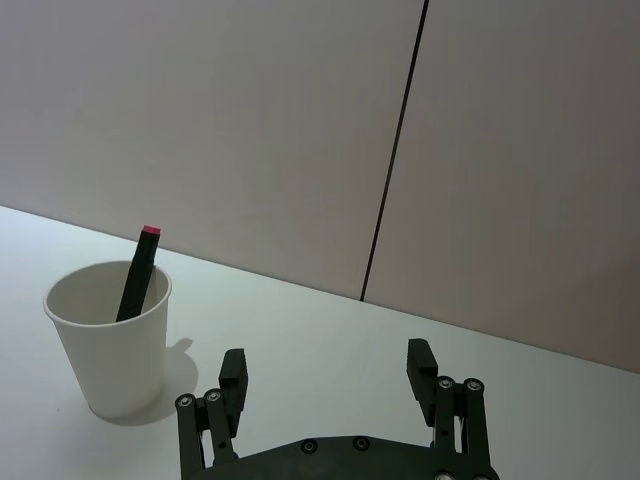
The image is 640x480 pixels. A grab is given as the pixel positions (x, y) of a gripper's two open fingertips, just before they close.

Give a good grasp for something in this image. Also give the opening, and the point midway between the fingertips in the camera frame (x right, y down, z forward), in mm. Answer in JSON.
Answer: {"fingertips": [[58, 274], [173, 257]], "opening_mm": 89, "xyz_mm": [-169, 21, 335]}

